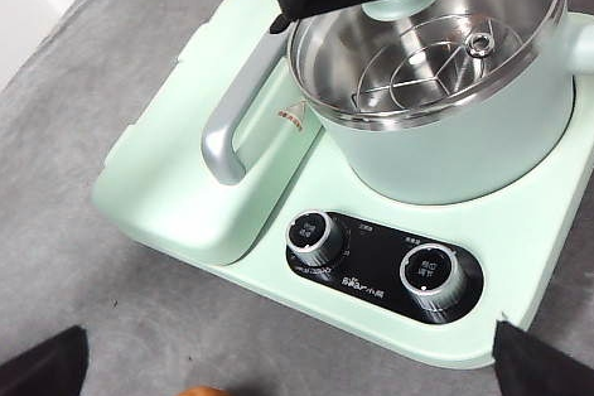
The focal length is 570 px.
Q: I need the lid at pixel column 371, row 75 lined up with the gripper without moving the gripper. Should I move it left or right, as it appears in the image?
A: left
Q: Would the fingertips go beyond being level with the lid if the gripper moved 7 in the way it points?
A: no
